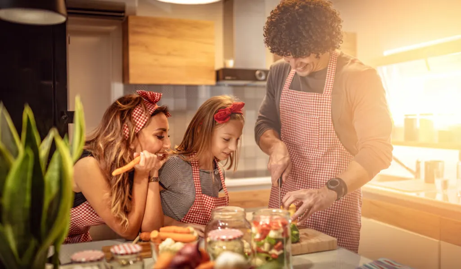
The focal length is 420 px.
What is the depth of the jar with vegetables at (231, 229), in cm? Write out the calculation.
Opposite edges: (215, 208), (215, 259)
Actual size ≈ 12.7 cm
Size in the image = 259 - 208 = 51 px
Distance = focal length × actual size / size in the image = 420 × 12.7 / 51 = 104.6 cm
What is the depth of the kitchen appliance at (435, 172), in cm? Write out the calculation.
Opposite edges: (433, 160), (433, 183)
Actual size ≈ 13.9 cm
Size in the image = 183 - 160 = 23 px
Distance = focal length × actual size / size in the image = 420 × 13.9 / 23 = 253.8 cm
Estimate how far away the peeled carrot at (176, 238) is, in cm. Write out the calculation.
Opposite edges: (158, 236), (198, 237)
Actual size ≈ 9.5 cm
Size in the image = √((198 - 158)² + (237 - 236)²) = 40 px
Distance = focal length × actual size / size in the image = 420 × 9.5 / 40 = 99.8 cm
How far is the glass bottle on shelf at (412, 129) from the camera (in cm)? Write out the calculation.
Opposite edges: (411, 114), (411, 141)
Actual size ≈ 16.3 cm
Size in the image = 141 - 114 = 27 px
Distance = focal length × actual size / size in the image = 420 × 16.3 / 27 = 253.6 cm
